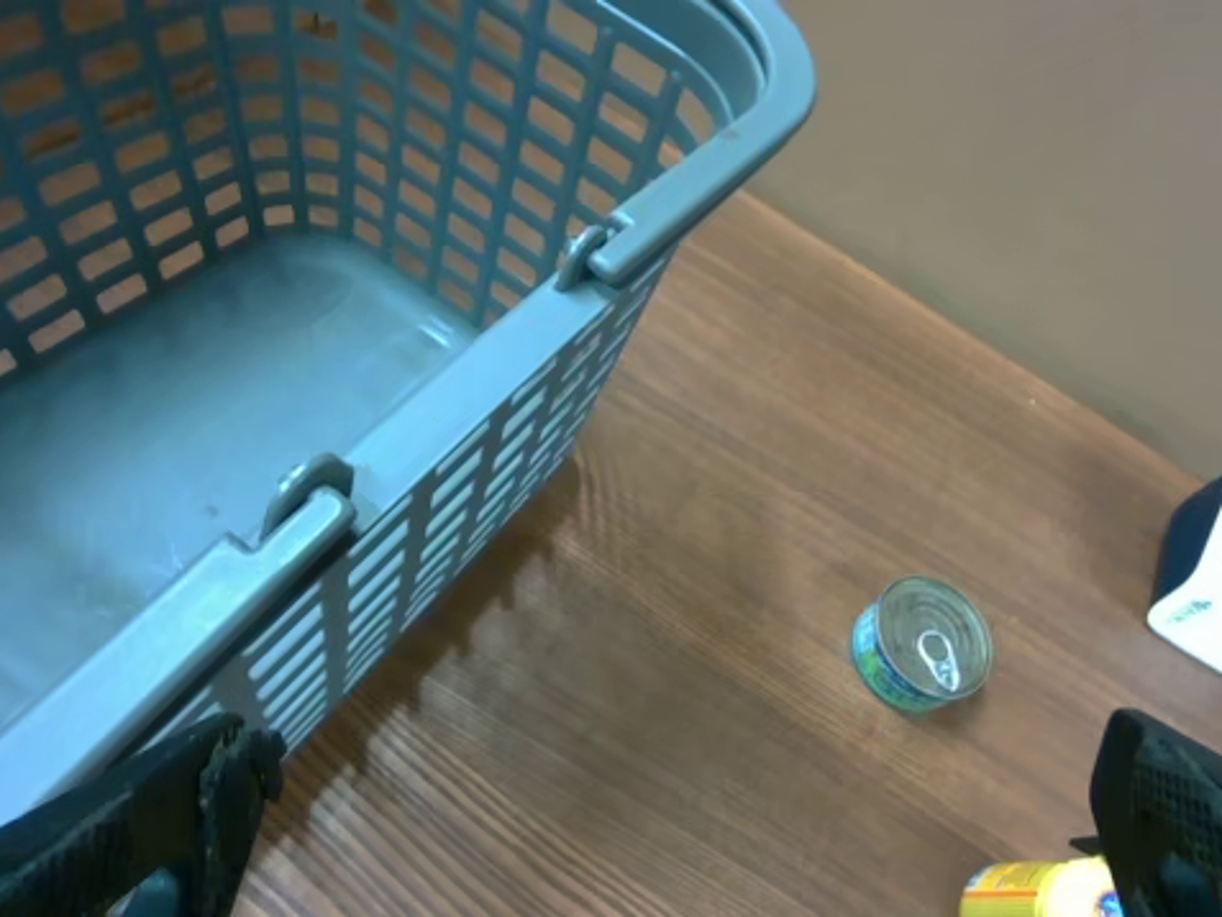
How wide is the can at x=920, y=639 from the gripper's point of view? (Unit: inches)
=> 3.2 inches
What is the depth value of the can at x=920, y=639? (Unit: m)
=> 0.481 metres
